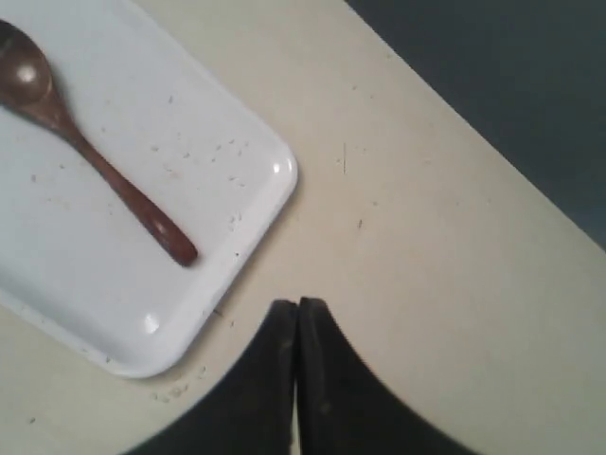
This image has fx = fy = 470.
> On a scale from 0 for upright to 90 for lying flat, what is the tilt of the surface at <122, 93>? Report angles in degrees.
89
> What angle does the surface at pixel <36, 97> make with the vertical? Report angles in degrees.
81
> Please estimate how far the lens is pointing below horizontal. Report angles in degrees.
59
